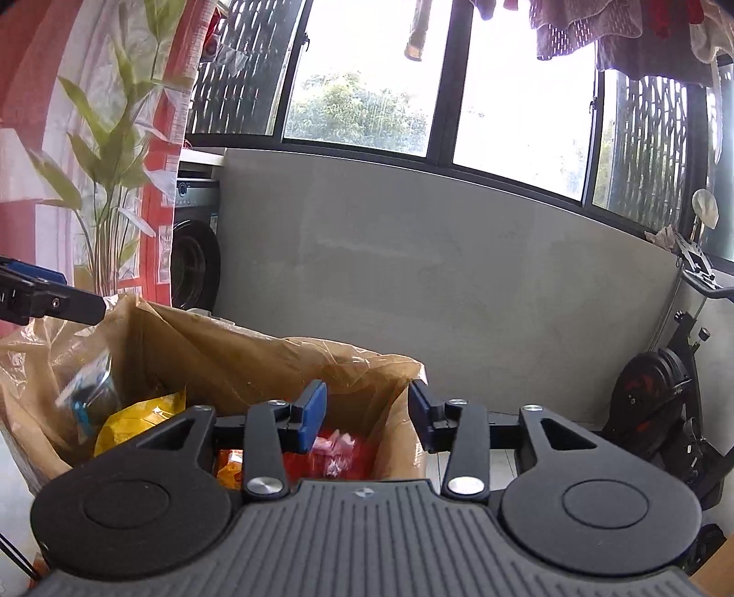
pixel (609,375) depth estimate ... 1.39 m
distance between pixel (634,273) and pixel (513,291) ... 0.66 m
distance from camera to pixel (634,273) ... 1.24 m
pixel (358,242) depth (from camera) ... 1.37 m
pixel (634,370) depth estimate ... 1.17 m
